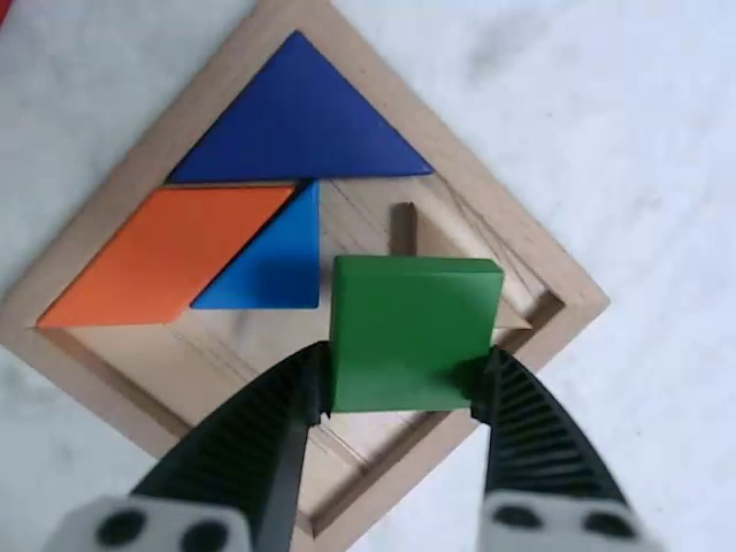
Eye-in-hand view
gripper aperture needed for the green square seen at x=414, y=328 in meters? Number only. -> 0.038
depth of the wooden tray seen at x=552, y=293
Give it in meters. Number only. -> 0.154
Estimate how far from the lens the green square seen at x=414, y=328 is. Give it in meters. Number only. -> 0.118
What's the straight distance from the green square seen at x=414, y=328 over to the wooden tray seen at x=552, y=293 in meters? Number only. -> 0.057
